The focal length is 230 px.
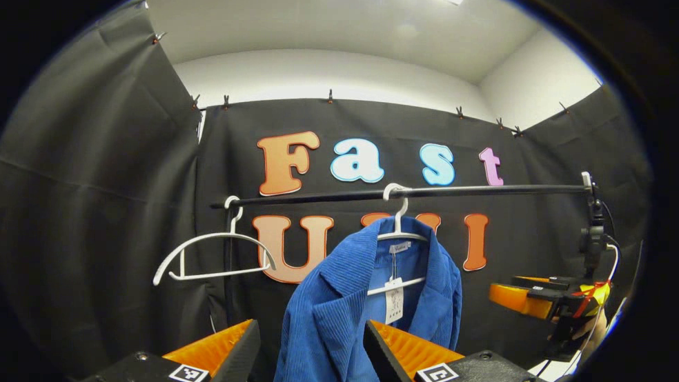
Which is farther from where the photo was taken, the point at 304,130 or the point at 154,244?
the point at 304,130

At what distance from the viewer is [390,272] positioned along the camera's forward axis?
338 millimetres

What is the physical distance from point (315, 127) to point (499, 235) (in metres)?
1.097

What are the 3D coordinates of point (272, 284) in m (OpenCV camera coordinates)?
(-0.258, 0.415, 0.766)

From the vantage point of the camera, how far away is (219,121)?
3.235 ft

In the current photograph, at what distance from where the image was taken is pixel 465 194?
1.113ft

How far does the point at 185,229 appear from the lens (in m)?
0.705

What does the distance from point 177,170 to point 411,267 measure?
904 millimetres

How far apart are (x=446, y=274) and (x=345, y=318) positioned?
229 mm

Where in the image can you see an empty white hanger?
[212,254]

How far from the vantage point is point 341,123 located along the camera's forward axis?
3.318ft

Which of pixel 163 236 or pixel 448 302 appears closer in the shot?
pixel 448 302

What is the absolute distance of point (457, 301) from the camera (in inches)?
15.22

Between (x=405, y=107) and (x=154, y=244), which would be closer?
(x=154, y=244)

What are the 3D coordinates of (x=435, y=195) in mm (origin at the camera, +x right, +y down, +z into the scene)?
(164, 5, 355)

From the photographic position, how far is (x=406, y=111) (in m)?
1.074

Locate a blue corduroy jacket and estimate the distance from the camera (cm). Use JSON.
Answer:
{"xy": [330, 337], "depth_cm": 22.0}

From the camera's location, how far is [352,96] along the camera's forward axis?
1.136 m

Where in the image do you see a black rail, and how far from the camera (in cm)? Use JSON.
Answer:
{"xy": [426, 190], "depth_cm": 35.5}

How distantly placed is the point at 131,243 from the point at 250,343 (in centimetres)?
62.3
